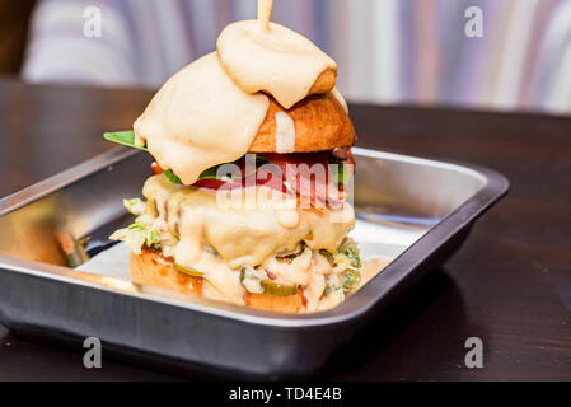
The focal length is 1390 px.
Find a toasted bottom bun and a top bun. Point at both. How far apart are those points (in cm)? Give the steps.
Toasted bottom bun: at (193, 285), depth ≈ 72.4 cm
Top bun: at (309, 126), depth ≈ 70.8 cm
Offset across the image ≈ 10.2 cm
Depth offset = 72.4 - 70.8 = 1.6 cm
Total distance = √(offset across the image² + depth offset²) = √(10.2² + 1.6²) = 10.3 cm
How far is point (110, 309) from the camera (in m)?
0.654
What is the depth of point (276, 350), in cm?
63.6
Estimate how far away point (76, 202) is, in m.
0.819
